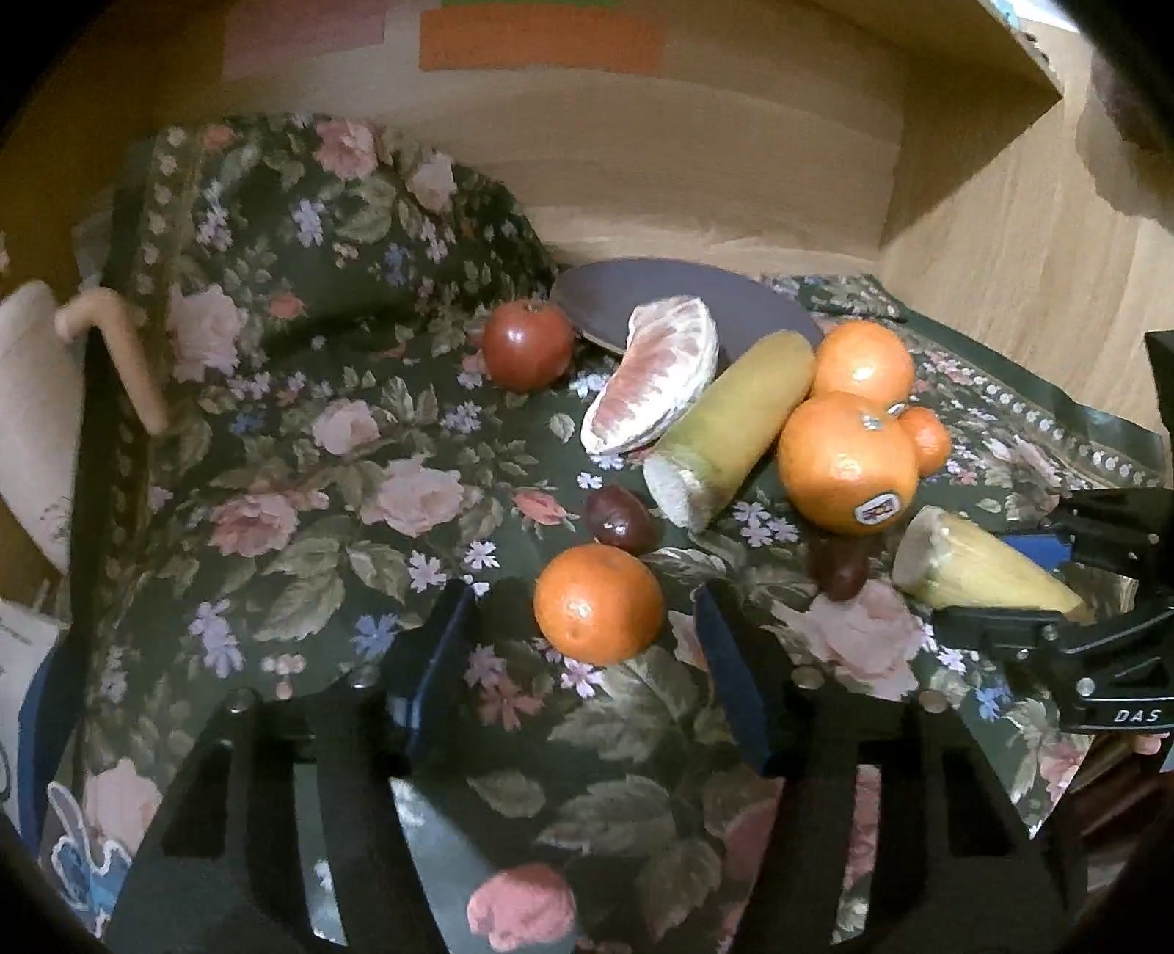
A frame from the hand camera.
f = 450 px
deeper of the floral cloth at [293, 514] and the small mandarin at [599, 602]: The floral cloth.
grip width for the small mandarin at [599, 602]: 3.1 cm.
